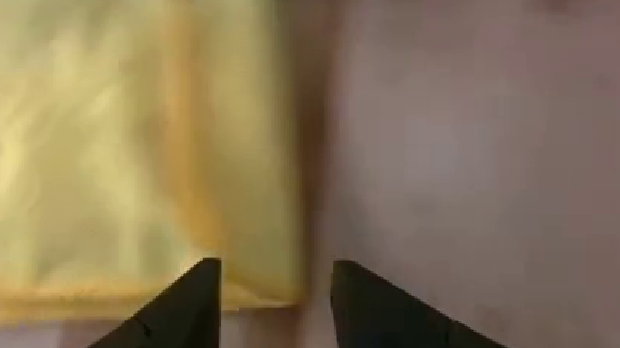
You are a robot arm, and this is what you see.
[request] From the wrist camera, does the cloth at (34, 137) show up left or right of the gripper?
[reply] left
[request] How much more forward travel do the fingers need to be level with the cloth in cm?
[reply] 9.1
